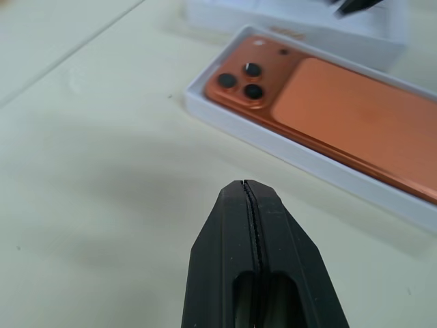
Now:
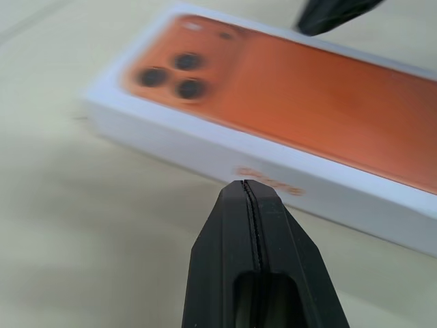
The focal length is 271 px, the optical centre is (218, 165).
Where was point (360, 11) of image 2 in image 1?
moved
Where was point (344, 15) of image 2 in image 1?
moved
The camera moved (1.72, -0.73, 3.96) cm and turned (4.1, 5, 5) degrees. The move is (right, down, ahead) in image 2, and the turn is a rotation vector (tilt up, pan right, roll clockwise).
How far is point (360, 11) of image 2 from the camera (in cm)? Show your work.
In image 1: it moved, so can't triangulate
Estimated depth ≈ 14.5 cm
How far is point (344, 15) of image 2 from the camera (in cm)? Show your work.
In image 1: it moved, so can't triangulate
Estimated depth ≈ 14.8 cm
